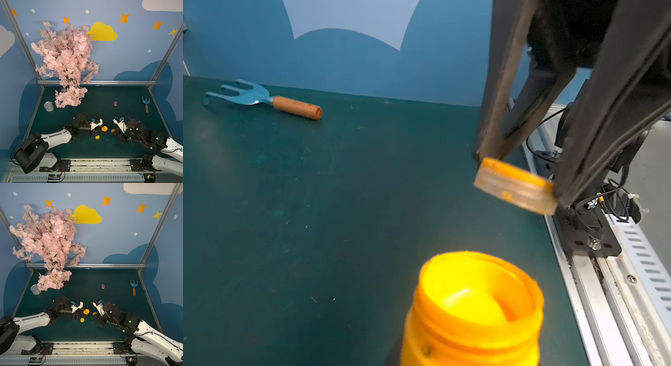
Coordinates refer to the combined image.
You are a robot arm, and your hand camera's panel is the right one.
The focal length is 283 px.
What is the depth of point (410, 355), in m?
0.06
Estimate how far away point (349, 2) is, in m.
0.51
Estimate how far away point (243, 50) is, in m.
0.55
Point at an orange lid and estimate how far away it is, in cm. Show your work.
Location: (514, 186)
Opposite edges: (478, 170), (557, 203)
Size in the image = sqrt((557 - 478)**2 + (203 - 170)**2) = 86 px
Real size ~ 3.2 cm
Distance from the camera = focal length * real size / size in the image = 283 * 3.2 / 86 = 10.5 cm
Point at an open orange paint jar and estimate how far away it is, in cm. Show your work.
Location: (473, 320)
Opposite edges: (405, 325), (538, 339)
Size in the image = sqrt((538 - 405)**2 + (339 - 325)**2) = 134 px
Real size ~ 3.0 cm
Distance from the camera = focal length * real size / size in the image = 283 * 3.0 / 134 = 6.3 cm
